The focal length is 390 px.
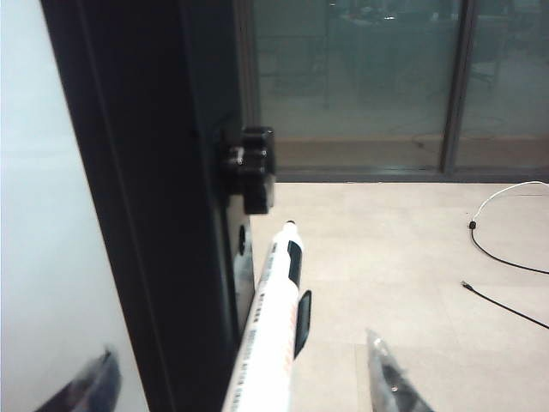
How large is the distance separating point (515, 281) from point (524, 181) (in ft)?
3.080

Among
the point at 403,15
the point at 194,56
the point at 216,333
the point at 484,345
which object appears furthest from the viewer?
the point at 403,15

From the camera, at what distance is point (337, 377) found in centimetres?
107.4

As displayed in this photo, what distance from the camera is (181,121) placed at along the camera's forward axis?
0.077 metres

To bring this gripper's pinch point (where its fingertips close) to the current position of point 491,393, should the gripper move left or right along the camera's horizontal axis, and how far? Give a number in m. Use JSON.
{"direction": "right", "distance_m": 0.558}

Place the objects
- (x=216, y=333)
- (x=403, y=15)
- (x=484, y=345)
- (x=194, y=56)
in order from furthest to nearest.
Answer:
(x=403, y=15)
(x=484, y=345)
(x=216, y=333)
(x=194, y=56)

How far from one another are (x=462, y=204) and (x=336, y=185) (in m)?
0.638

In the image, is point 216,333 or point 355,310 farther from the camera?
point 355,310

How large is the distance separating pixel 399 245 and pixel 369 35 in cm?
97.1

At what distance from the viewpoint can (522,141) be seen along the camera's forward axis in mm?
2024

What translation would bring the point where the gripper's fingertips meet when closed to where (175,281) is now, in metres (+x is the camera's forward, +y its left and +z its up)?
(0.000, 0.017, 0.018)

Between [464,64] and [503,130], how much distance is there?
421 mm

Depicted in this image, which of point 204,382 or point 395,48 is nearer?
point 204,382

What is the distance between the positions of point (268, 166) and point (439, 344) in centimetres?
124.5

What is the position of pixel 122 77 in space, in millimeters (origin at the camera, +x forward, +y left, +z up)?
(74, 30, 24)

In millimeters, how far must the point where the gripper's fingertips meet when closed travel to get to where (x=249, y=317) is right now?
21

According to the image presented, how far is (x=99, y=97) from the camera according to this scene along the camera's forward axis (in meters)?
0.079

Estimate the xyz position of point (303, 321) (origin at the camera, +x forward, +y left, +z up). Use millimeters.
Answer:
(121, -7, -36)

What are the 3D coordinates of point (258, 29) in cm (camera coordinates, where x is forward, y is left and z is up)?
(180.4, 9.6, 80.6)

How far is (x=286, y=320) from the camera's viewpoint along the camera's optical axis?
114 mm

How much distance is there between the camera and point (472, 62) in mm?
1851

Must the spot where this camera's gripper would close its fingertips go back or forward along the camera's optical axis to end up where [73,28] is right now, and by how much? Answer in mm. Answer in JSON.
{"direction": "back", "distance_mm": 20}

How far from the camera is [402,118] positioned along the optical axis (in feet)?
6.508

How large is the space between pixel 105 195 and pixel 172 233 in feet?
0.066

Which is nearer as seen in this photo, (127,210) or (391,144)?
(127,210)

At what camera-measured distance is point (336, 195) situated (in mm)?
2053

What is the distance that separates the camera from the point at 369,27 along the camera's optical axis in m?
1.791
